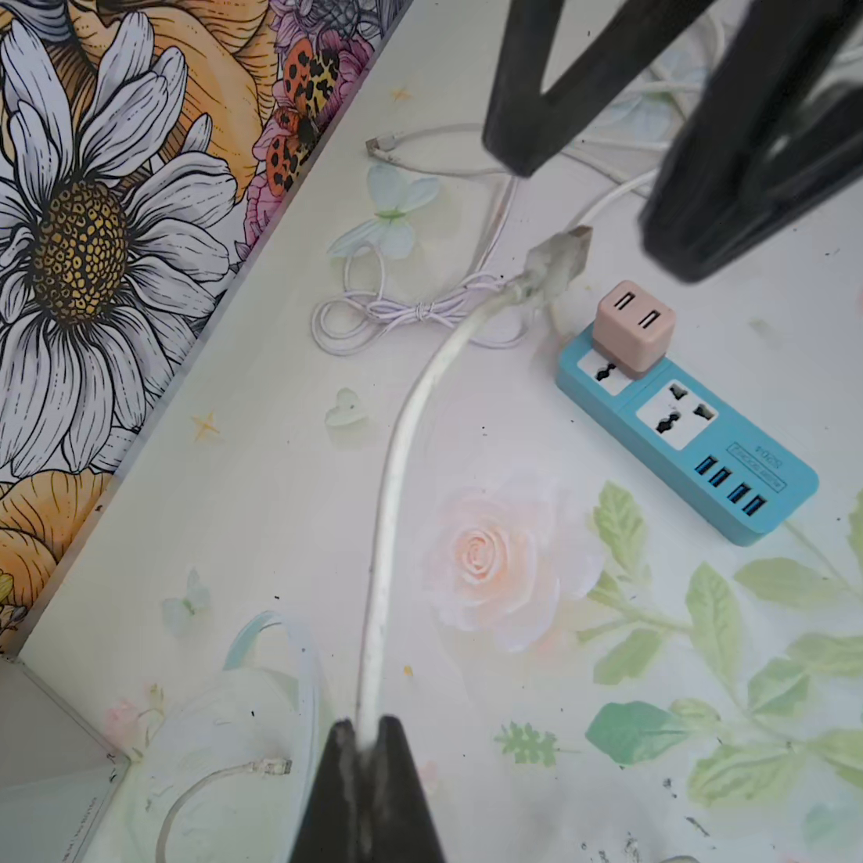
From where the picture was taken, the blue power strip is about 0.319 m away.
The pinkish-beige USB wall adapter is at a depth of 0.314 m.
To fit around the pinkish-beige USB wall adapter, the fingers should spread 0.047 m.
